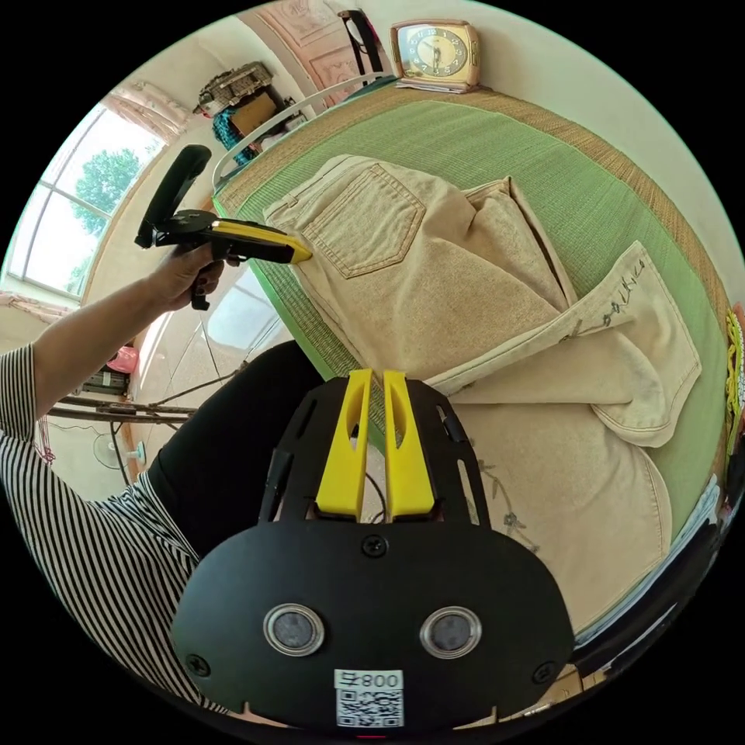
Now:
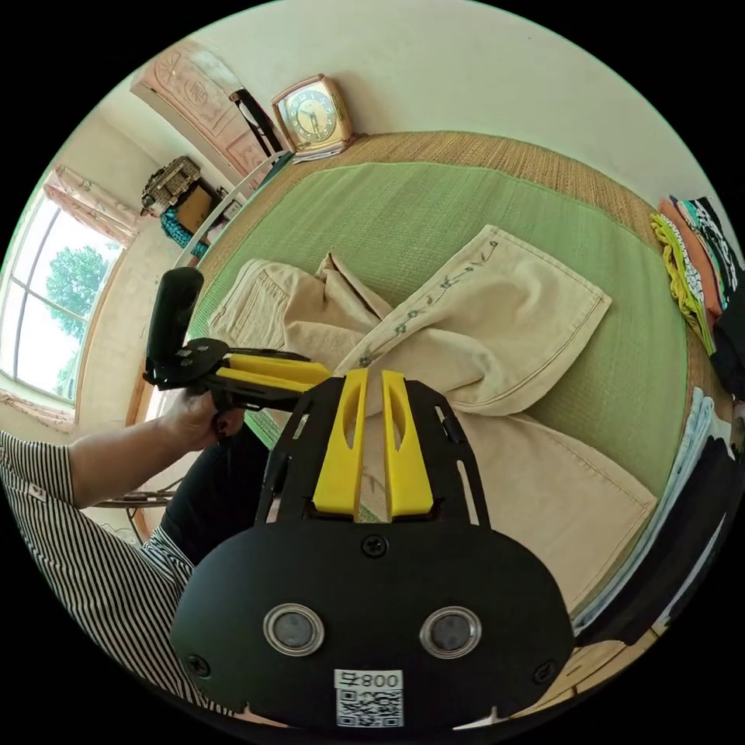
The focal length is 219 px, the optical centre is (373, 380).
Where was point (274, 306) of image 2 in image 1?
[391, 209]
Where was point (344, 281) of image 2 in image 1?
[524, 219]
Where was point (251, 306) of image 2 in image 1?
[346, 202]
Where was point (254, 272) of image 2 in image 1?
[357, 164]
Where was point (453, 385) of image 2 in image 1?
[614, 400]
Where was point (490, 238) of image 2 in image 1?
[639, 256]
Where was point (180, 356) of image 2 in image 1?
moved
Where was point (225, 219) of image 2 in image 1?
[285, 129]
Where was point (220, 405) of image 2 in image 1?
moved
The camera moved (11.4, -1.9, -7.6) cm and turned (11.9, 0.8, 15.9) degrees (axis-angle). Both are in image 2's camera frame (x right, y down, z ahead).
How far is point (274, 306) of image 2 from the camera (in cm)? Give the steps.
Match in image 1: (391, 209)
Lens distortion: too large to triangulate
Depth by eye ≈ 27.9 cm
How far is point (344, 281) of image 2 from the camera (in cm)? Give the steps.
Match in image 1: (524, 219)
Lens distortion: too large to triangulate
Depth by eye ≈ 22.6 cm
